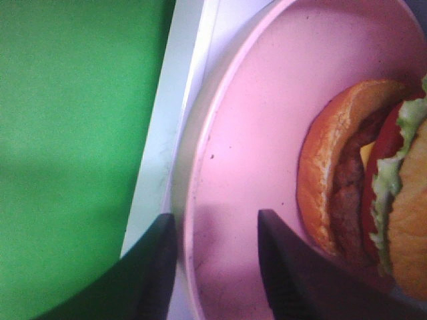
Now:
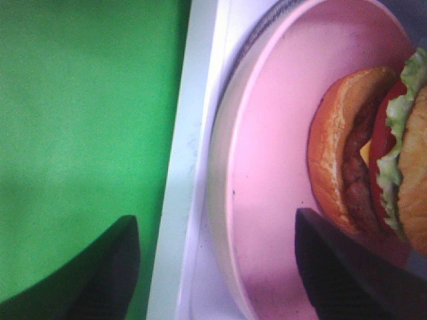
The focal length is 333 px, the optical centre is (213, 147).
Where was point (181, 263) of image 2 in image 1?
hidden
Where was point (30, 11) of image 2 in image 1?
out of view
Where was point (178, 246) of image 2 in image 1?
hidden
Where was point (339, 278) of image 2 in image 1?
on the gripper
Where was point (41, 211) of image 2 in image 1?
out of view
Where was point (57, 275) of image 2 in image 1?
on the gripper
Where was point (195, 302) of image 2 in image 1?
out of view
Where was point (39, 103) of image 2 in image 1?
out of view
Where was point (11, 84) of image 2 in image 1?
out of view
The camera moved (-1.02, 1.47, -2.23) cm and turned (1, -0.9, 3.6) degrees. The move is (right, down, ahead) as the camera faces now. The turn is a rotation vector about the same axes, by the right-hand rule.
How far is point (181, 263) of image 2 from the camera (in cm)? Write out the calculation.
Same point in image 1: hidden, so can't triangulate
Estimated depth: about 17.2 cm
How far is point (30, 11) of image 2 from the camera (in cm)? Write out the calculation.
Same point in image 1: out of view, so can't triangulate
Estimated depth: about 15.6 cm
